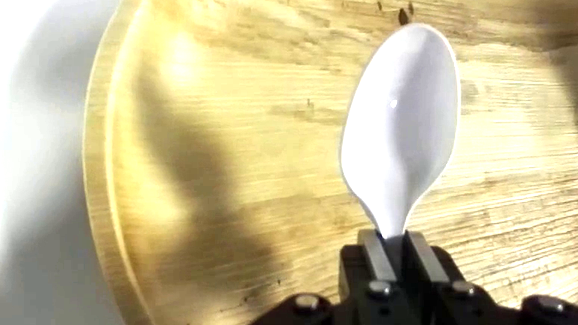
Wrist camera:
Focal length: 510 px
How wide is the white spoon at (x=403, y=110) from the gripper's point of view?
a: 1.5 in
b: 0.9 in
a
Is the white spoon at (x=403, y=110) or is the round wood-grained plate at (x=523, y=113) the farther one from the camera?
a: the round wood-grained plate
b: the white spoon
a
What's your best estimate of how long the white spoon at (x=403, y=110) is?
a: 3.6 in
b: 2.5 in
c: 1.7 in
b
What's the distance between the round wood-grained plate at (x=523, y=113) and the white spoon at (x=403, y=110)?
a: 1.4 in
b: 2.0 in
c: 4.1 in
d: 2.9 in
c
